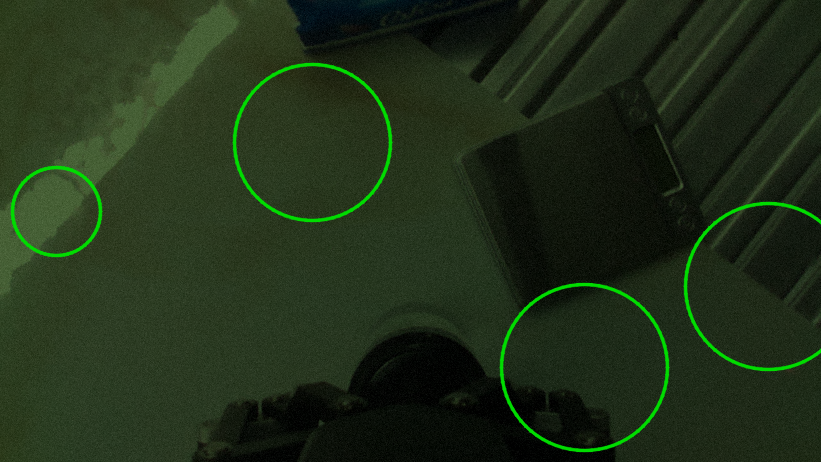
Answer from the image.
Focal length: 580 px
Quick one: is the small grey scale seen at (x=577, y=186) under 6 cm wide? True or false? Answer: False
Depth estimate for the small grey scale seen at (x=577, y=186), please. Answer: Roughly 35.0 cm from the viewpoint.
